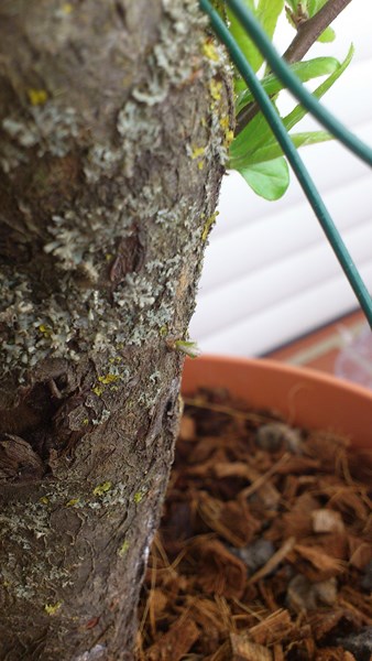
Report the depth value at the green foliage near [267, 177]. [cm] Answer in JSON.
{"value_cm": 33.3}

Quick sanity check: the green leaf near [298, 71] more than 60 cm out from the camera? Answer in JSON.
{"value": false}

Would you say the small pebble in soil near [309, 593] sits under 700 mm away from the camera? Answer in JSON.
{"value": true}

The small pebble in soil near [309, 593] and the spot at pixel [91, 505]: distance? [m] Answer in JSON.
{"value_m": 0.166}

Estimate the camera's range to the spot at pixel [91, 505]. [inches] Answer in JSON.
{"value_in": 13.5}

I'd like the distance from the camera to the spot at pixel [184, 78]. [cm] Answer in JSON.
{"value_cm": 27.4}

